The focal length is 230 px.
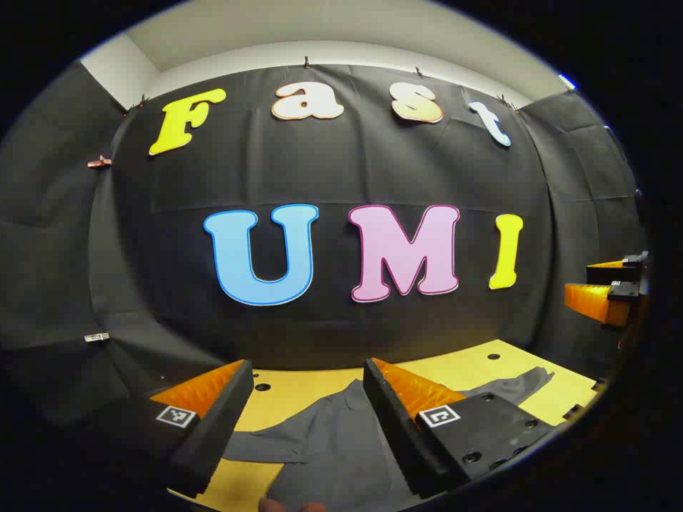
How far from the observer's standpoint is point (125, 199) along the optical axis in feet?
1.709

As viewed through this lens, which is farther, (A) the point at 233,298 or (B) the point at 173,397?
(A) the point at 233,298

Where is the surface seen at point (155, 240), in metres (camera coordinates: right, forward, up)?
(-0.602, 0.560, 0.065)

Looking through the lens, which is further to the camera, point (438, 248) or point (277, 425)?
point (438, 248)

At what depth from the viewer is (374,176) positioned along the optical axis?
646mm

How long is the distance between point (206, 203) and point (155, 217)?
0.678ft

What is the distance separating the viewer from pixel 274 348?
70.3 cm

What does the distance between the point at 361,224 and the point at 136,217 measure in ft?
2.518

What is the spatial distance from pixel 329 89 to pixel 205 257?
2.582ft

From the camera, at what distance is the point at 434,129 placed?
2.102 feet

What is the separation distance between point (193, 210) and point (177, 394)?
2.203 ft

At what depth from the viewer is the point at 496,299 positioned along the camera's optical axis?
725 mm

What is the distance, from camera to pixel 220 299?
0.620 metres

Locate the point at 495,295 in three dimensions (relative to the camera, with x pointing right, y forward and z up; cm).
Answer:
(60.3, 72.2, -16.4)

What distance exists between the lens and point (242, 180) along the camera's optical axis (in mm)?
596

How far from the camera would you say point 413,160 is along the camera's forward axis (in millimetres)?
651
